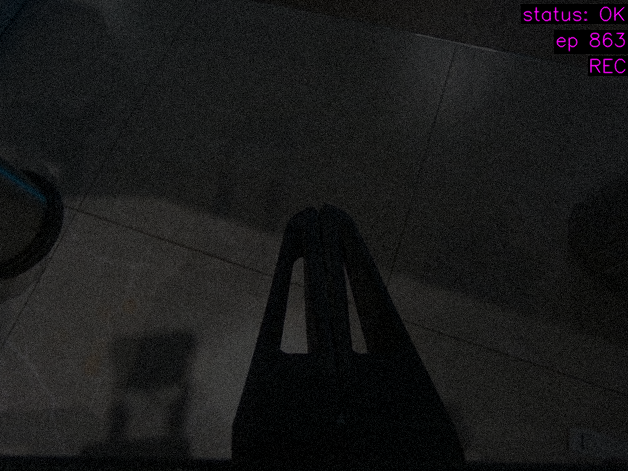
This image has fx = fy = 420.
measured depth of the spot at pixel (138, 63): 90 cm.
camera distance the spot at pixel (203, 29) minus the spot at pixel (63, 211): 14 cm.
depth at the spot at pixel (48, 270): 75 cm.
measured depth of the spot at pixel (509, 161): 80 cm.
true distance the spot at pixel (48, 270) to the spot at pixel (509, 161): 88 cm.
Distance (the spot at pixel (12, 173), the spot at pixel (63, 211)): 12 cm.
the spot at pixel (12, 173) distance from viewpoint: 69 cm.
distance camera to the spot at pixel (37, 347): 70 cm.
